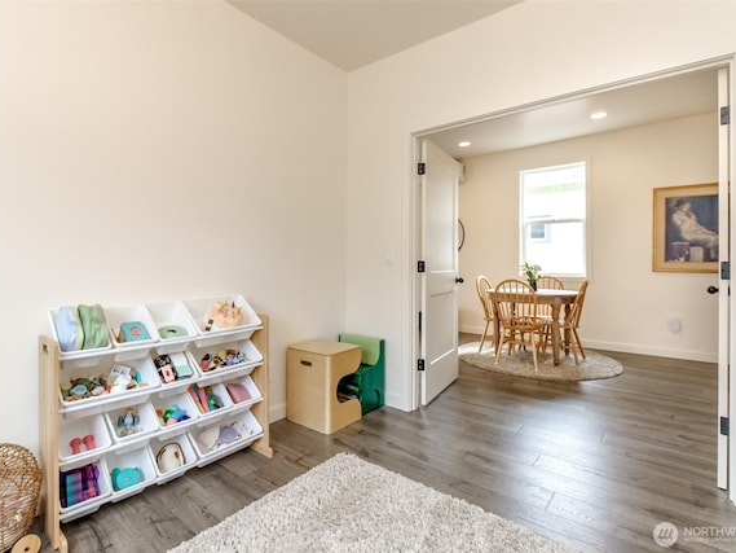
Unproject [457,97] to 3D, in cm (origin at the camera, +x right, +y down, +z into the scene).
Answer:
(59, -119, 256)

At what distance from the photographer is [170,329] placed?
1.91 metres

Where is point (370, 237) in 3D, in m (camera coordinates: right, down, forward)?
(0.02, -0.30, 2.99)

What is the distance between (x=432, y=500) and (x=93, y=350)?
61.9 inches

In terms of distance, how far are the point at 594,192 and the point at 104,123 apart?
4977 millimetres

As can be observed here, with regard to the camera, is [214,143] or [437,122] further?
[437,122]

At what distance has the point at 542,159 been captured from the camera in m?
5.01

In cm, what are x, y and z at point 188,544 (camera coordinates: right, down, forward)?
(-67, 100, 141)

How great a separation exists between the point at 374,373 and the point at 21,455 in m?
1.96

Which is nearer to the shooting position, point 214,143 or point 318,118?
point 214,143

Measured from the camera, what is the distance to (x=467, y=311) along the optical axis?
578 cm

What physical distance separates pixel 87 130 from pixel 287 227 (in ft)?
4.08

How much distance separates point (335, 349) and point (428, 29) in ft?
7.31

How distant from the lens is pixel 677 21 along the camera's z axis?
185cm

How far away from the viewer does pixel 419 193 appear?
9.38ft

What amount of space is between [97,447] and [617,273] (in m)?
5.17

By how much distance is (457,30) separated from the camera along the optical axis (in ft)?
8.42

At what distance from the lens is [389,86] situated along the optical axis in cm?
288

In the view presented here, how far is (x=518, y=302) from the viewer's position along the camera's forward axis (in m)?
3.95

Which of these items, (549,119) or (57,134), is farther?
(549,119)

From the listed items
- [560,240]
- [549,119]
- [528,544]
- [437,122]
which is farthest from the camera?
[560,240]

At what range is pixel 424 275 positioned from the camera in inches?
113

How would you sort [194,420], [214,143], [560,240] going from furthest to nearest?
[560,240], [214,143], [194,420]
